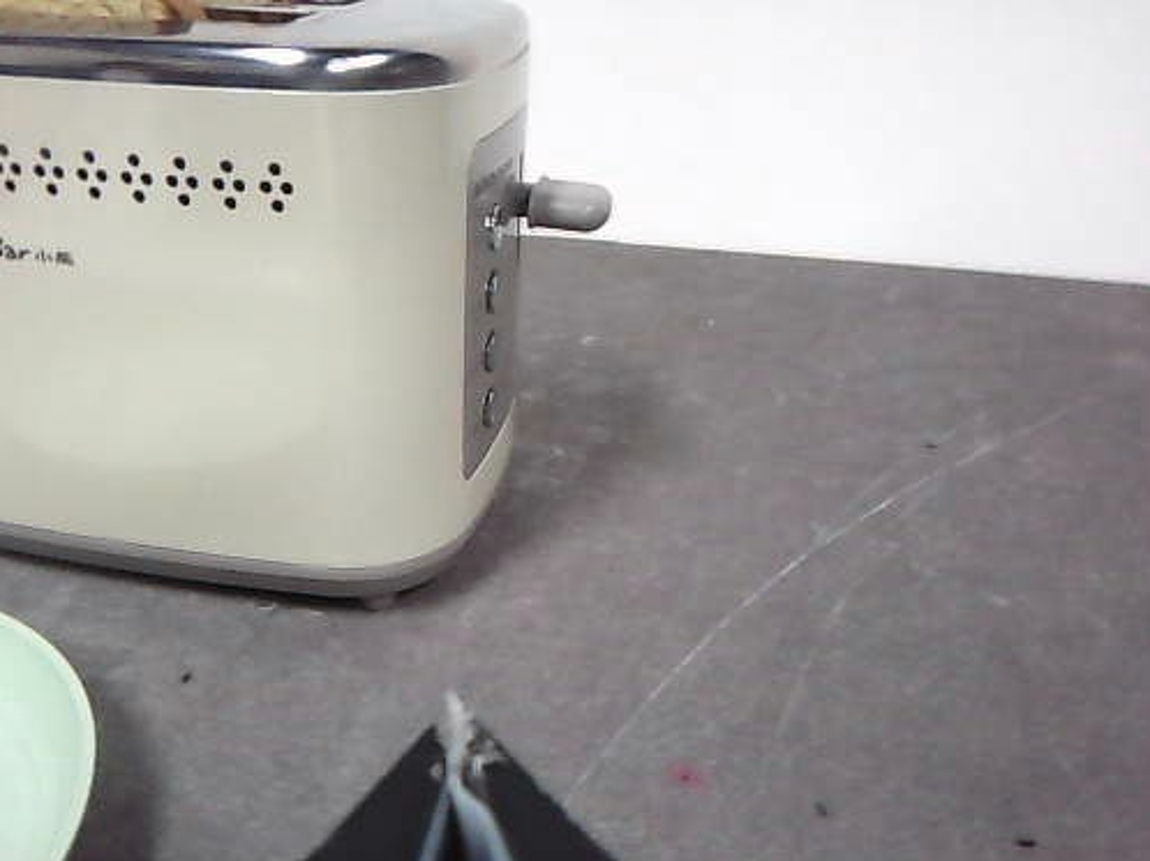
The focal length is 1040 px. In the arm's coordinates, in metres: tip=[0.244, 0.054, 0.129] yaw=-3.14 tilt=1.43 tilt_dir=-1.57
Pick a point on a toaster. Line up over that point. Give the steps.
Toaster: at (153, 298)
Where the gripper would land: below the picture
Gap right in the picture ≈ -0.089 m
Gap up in the picture ≈ 0.198 m
Picture right, in the arm's axes = (cos(yaw), sin(yaw)) = (cos(-3.14), sin(-3.14)) = (-1.000, -0.002)
Picture up, in the arm's axes = (-sin(yaw), cos(yaw)) = (0.002, -1.000)
Move = gap right × picture right + gap up × picture up = -0.089 × (-1.000, -0.002) + 0.198 × (0.002, -1.000) = (0.089, -0.198) m
Target = tip + move = (0.244, 0.054) + (0.089, -0.198) = (0.333, -0.144) m
Length of the move = √(0.089² + (-0.198)²) = 0.217 m
Lined up before moving (within 0.02 m)? 0.217 ≥ 0.02, so no
